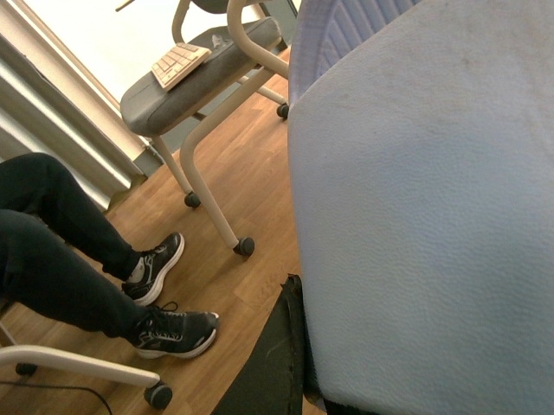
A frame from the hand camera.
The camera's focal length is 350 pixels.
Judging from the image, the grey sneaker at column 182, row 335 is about 179 mm long.
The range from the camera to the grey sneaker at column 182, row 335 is 778 mm.
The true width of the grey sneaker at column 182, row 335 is 93 mm.
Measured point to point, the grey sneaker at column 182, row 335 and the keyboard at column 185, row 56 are 637 mm apart.
